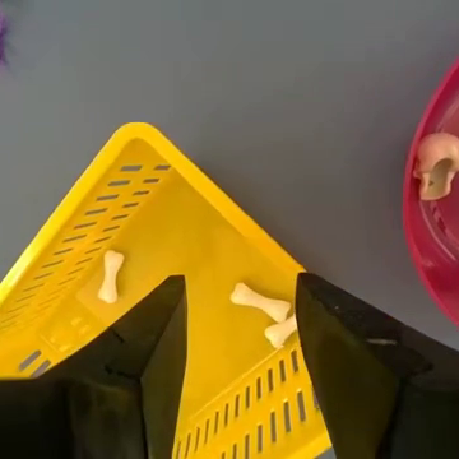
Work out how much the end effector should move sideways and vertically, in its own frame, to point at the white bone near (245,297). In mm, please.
The gripper should go 7 millimetres to the right and 35 millimetres down.
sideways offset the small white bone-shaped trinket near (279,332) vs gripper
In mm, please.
Probably 22 millimetres to the right.
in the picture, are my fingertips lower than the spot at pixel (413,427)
No.
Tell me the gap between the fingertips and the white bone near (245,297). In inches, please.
I estimate 2.8 inches.
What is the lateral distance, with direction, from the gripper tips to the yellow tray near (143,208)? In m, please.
Maybe 0.037 metres to the left.
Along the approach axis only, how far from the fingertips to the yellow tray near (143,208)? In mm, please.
78 millimetres.
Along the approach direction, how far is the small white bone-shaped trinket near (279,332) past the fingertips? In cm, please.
5.5 centimetres ahead.
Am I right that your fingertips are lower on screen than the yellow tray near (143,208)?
Yes.
